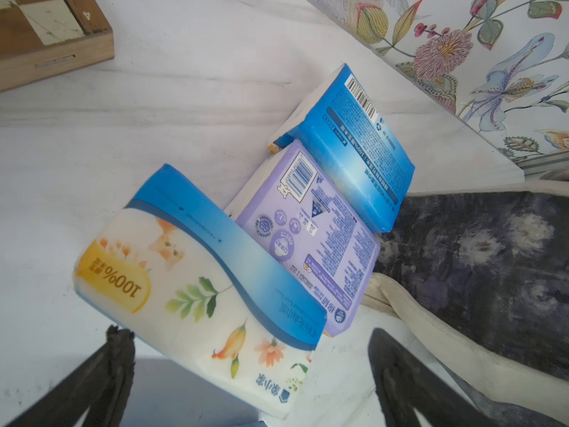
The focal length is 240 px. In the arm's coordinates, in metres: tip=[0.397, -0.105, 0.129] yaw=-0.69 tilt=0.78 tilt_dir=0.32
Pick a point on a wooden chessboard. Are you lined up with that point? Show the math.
Wooden chessboard: at (8, 48)
Going straight down, the gripper lands at: (226, 324)
Offset right in the image: about -0.118 m
Offset up in the image: about 0.146 m
Image right, in the arm's axes = (cos(yaw), sin(yaw)) = (cos(-0.69), sin(-0.69)) = (0.771, -0.637)
Image up, in the arm's axes = (-sin(yaw), cos(yaw)) = (0.637, 0.771)
Move = offset right * image right + offset up * image up = -0.118 * (0.771, -0.637) + 0.146 * (0.637, 0.771) = (0.002, 0.188) m
Goal = tip + move = (0.397, -0.105) + (0.002, 0.188) = (0.399, 0.083) m
Distance to move = sqrt(0.002^2 + 0.188^2) = 0.188 m
Lined up (within 0.02 m)? 0.188 >= 0.02, so no
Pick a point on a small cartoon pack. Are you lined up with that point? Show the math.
Small cartoon pack: at (203, 296)
Going straight down, the gripper lands at: (226, 324)
Offset right in the image: about -0.011 m
Offset up in the image: about 0.014 m
Image right, in the arm's axes = (cos(yaw), sin(yaw)) = (cos(-0.69), sin(-0.69)) = (0.771, -0.637)
Image up, in the arm's axes = (-sin(yaw), cos(yaw)) = (0.637, 0.771)
Move = offset right * image right + offset up * image up = -0.011 * (0.771, -0.637) + 0.014 * (0.637, 0.771) = (0.000, 0.018) m
Goal = tip + move = (0.397, -0.105) + (0.000, 0.018) = (0.397, -0.087) m
Distance to move = sqrt(0.000^2 + 0.018^2) = 0.018 m
Lined up (within 0.02 m)? 0.018 < 0.02, so yes
